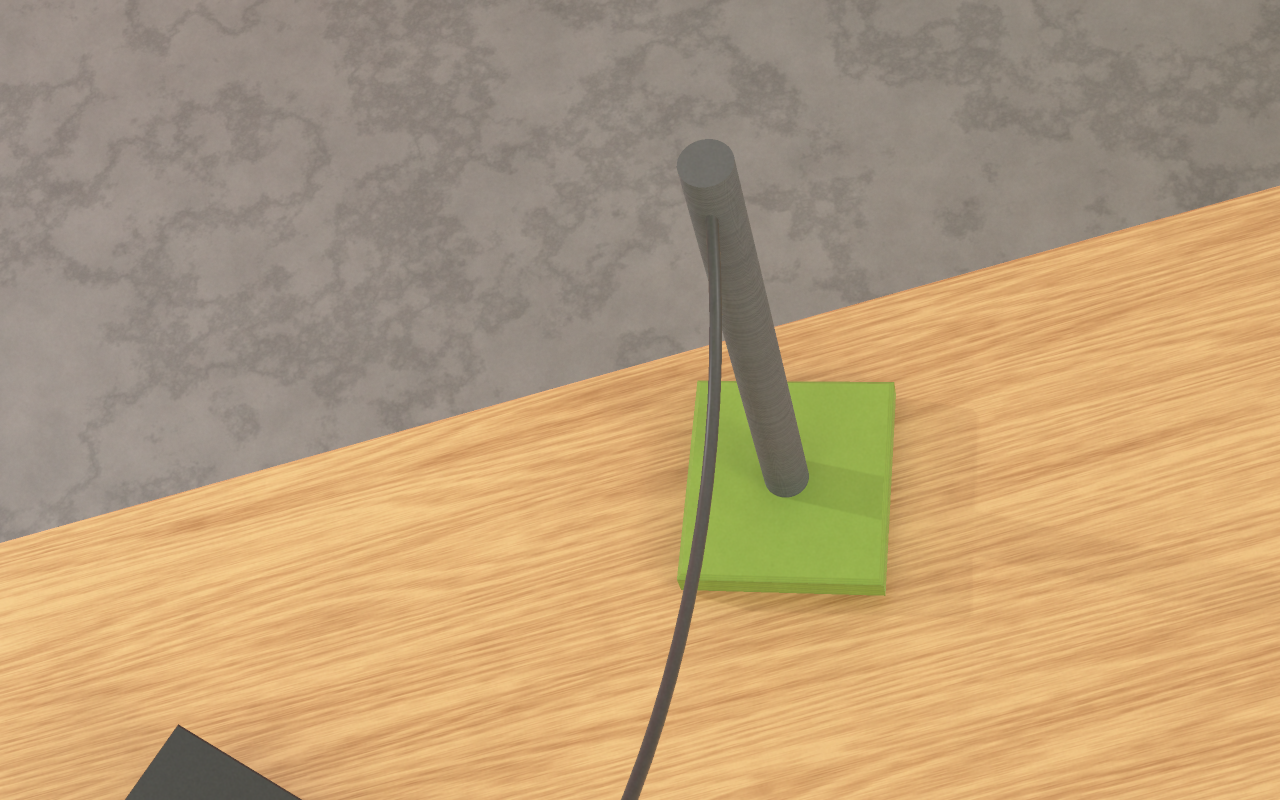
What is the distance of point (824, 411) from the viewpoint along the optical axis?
0.872 meters

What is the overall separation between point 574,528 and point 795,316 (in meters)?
0.960

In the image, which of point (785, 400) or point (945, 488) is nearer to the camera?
point (785, 400)

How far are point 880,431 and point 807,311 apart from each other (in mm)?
963

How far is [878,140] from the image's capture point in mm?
1893

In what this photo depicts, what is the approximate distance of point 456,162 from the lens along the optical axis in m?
1.967

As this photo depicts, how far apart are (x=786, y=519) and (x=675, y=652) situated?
9.58 inches

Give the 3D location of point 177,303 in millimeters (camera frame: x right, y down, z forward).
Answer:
(-440, -92, 1946)

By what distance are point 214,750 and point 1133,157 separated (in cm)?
124.0

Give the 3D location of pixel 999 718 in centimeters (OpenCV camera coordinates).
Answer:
(14.2, 12.6, 81.1)

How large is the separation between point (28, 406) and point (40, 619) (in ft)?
3.481

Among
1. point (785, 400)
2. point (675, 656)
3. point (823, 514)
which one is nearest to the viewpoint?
point (675, 656)

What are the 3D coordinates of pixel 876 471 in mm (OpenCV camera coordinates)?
(99, 30, 854)

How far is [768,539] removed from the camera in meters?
0.848

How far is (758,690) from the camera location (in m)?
0.834

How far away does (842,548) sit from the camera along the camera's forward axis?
0.841m

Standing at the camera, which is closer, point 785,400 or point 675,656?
point 675,656

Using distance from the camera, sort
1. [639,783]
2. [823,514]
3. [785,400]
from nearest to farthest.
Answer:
[639,783] → [785,400] → [823,514]

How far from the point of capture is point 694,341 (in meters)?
1.826

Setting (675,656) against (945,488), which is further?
(945,488)

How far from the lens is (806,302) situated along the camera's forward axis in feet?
5.986

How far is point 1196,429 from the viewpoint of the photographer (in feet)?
2.803
